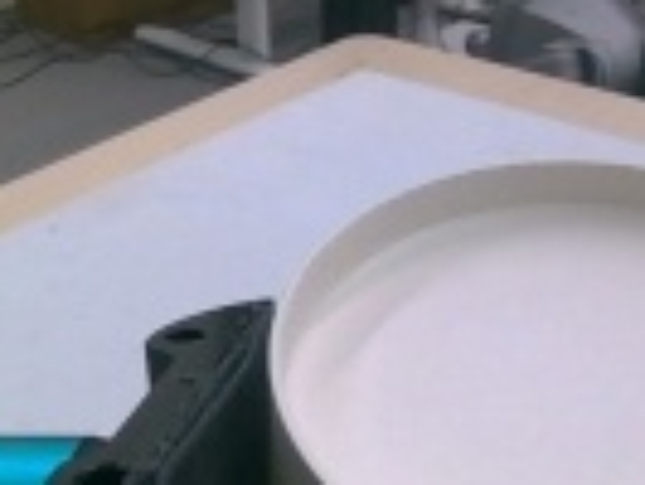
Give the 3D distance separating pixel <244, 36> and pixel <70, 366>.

2.044 m

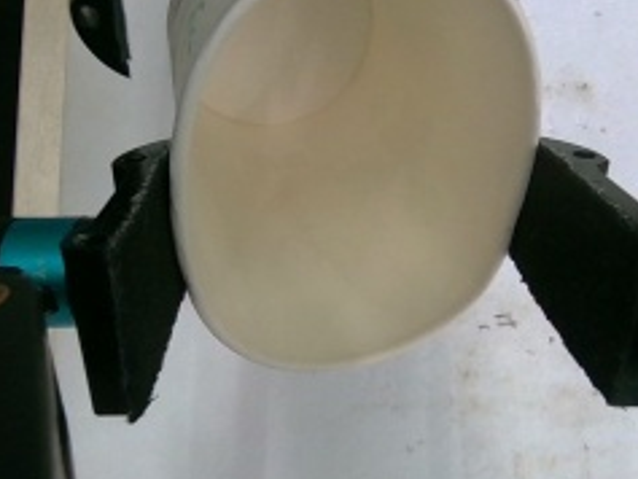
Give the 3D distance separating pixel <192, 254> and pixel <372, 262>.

0.044 m

